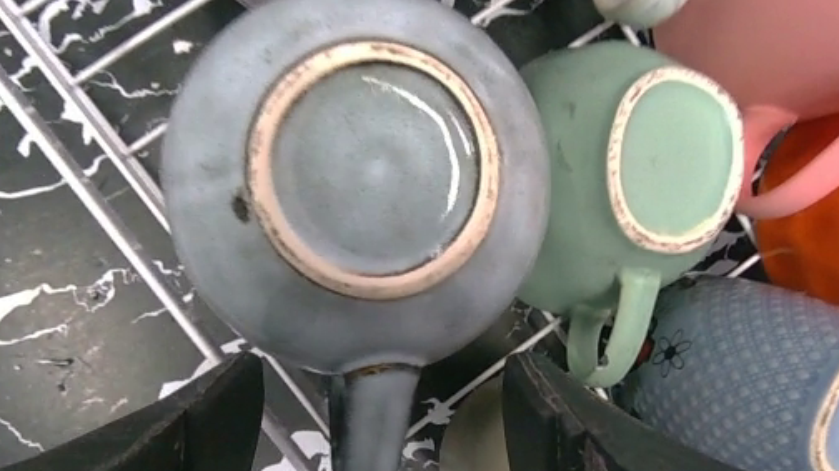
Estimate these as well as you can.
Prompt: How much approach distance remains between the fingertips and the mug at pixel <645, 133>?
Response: 0.059 m

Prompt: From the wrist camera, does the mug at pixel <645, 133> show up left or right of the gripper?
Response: right

